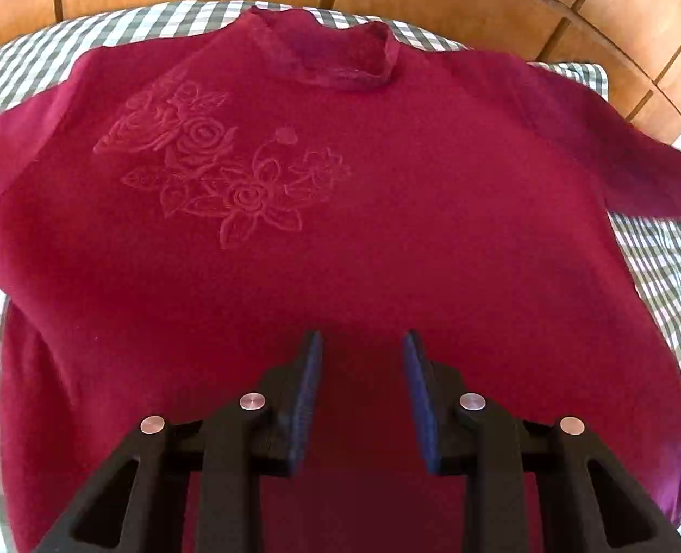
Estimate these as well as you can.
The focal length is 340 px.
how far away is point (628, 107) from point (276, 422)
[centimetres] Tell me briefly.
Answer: As the crow flies, point (276, 422) to point (628, 107) is 84.3 centimetres.
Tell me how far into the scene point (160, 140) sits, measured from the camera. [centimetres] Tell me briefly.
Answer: Along the camera's viewing axis, point (160, 140) is 13.6 centimetres out.
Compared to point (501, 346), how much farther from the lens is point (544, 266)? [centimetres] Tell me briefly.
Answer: From the viewpoint, point (544, 266) is farther than point (501, 346) by approximately 3.0 centimetres.
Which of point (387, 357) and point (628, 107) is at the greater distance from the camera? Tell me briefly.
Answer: In this photo, of point (387, 357) and point (628, 107), the more distant one is point (628, 107).
